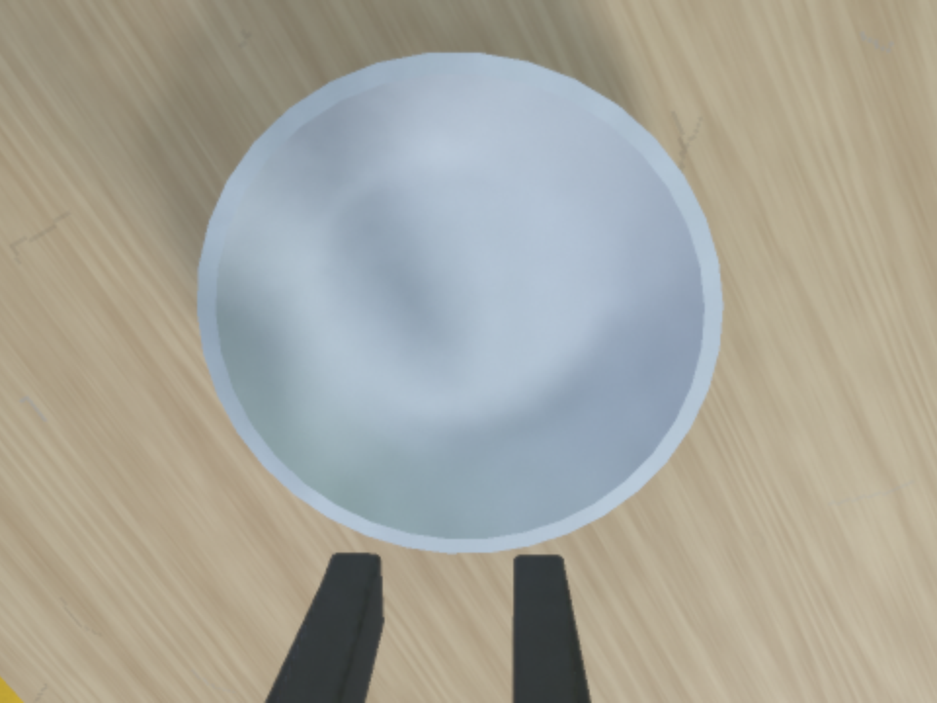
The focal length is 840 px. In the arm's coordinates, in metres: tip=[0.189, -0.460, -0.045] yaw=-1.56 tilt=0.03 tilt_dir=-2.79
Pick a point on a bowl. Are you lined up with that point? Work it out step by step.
Bowl: at (459, 303)
Going straight down, the gripper lands at: (455, 524)
Error right in the image: about 0.000 m
Error up in the image: about 0.038 m
Image right, in the arm's axes = (cos(yaw), sin(yaw)) = (cos(-1.56), sin(-1.56)) = (0.011, -1.000)
Image up, in the arm's axes = (-sin(yaw), cos(yaw)) = (1.000, 0.011)
Move = error right * image right + error up * image up = 0.000 * (0.011, -1.000) + 0.038 * (1.000, 0.011) = (0.038, 0.000) m
New position = tip + move = (0.189, -0.460) + (0.038, 0.000) = (0.227, -0.460) m
Distance to move = sqrt(0.038^2 + 0.000^2) = 0.038 m
Lined up (within 0.02 m)? 0.038 >= 0.02, so no
